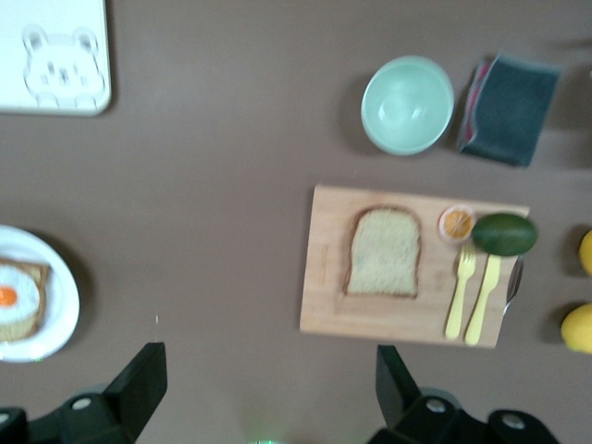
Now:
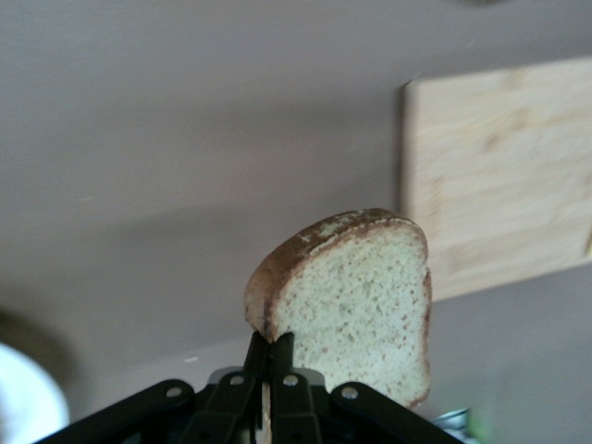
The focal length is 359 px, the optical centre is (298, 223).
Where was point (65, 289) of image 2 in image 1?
[105, 249]
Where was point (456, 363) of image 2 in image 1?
[339, 396]
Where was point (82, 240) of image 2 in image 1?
[123, 225]
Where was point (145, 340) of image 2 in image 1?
[135, 295]
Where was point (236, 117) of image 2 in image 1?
[216, 183]
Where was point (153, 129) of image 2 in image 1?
[174, 179]
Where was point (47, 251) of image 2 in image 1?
[105, 225]
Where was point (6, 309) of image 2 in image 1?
[75, 251]
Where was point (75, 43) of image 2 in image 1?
[152, 134]
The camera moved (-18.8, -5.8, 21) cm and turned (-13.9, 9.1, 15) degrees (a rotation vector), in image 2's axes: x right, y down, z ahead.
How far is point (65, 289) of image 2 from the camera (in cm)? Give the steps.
Match in image 1: (105, 249)
Lens distortion: small
Corrected for the turn = (105, 249) rotated by (13.9, -9.1, -15) degrees = (29, 223)
Shift in y = 223 − 289 = -66 px
Pixels from centre = 223 − 223 = 0 px
Depth = (focal length × move down − pixels from centre × move ahead) / shift = (359 × (-5.8) − 0 × 21) / (-66) = (-2082.2 − 0) / (-66) = -2082.2 / (-66) = 31.5 cm
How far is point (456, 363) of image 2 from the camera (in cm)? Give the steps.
Match in image 1: (339, 396)
Lens distortion: small
Corrected for the turn = (339, 396) rotated by (13.9, -9.1, -15) degrees = (310, 290)
Shift in x = 310 − 456 = -146 px
Pixels from centre = 310 − 298 = 12 px
Depth = (focal length × move right − pixels from centre × move ahead) / shift = (359 × (-18.8) − 12 × 21) / (-146) = (-6749.2 − 252) / (-146) = -7001.2 / (-146) = 48.0 cm
